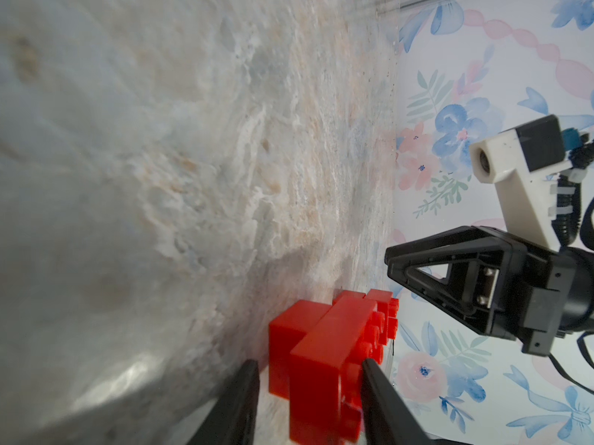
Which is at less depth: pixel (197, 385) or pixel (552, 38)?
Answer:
pixel (197, 385)
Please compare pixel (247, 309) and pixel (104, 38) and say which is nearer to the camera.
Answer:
pixel (104, 38)
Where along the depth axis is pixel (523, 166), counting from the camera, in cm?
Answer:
16.6
